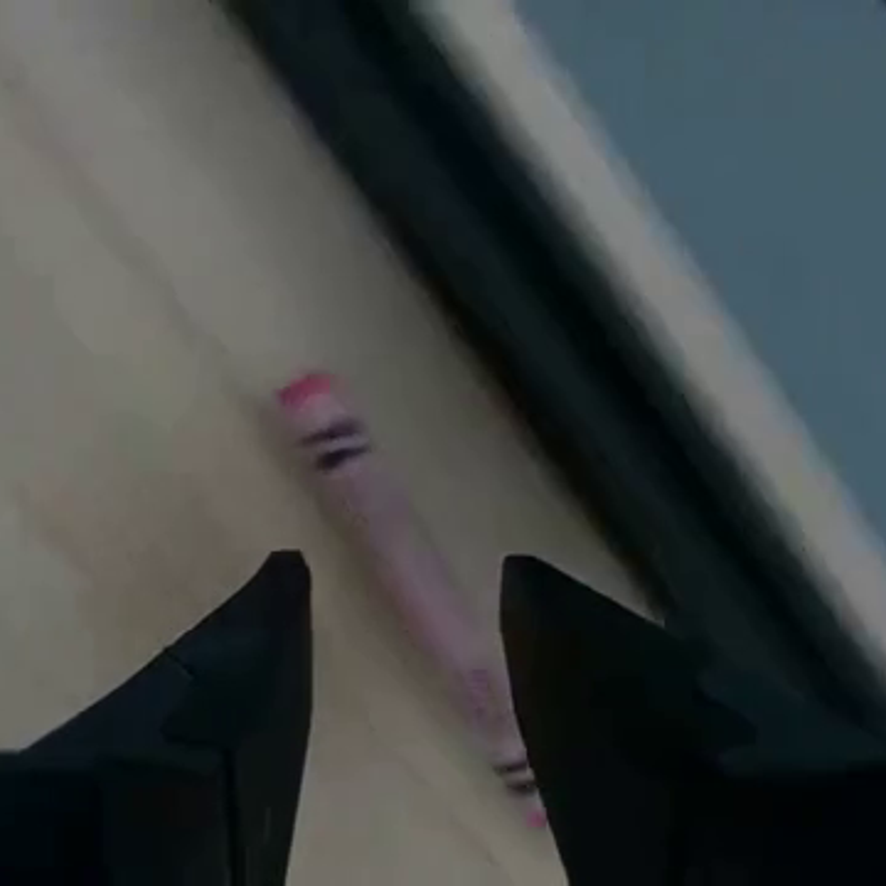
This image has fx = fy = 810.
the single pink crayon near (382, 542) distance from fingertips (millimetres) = 21
